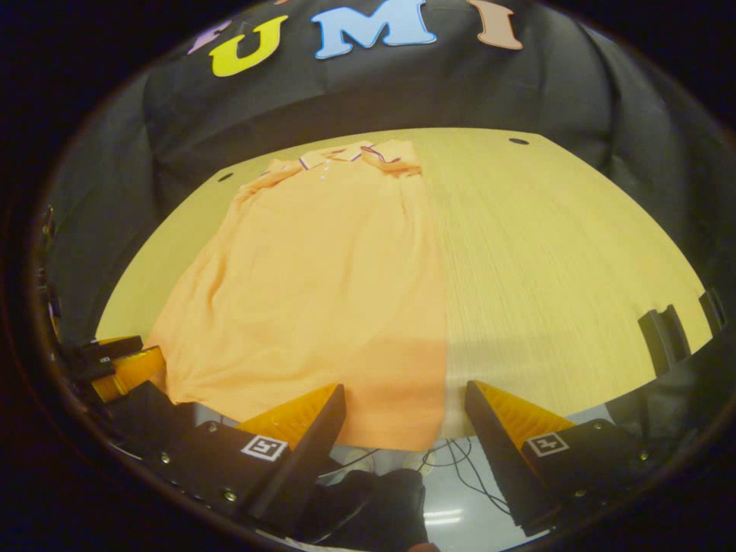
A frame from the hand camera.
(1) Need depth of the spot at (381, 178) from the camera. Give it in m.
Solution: 0.358 m
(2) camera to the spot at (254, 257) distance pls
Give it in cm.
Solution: 27.4 cm
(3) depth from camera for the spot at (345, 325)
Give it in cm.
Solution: 19.0 cm
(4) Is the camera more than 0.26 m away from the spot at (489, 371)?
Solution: nope
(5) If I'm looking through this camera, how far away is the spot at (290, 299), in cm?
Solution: 21.9 cm
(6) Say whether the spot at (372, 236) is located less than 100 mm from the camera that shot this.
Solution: nope
